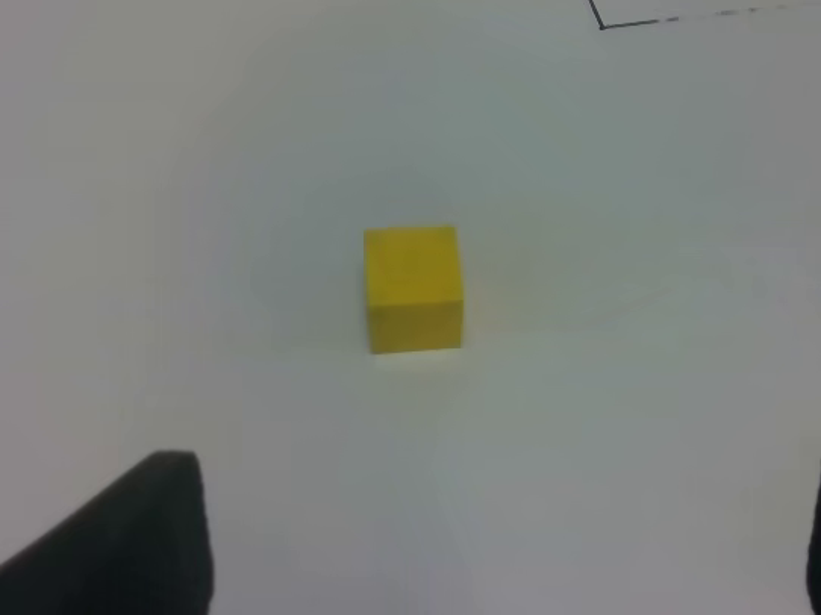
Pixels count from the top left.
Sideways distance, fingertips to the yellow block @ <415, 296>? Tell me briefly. Roughly 34 millimeters left.
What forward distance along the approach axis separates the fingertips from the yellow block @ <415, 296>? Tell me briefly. About 238 millimeters, forward only.
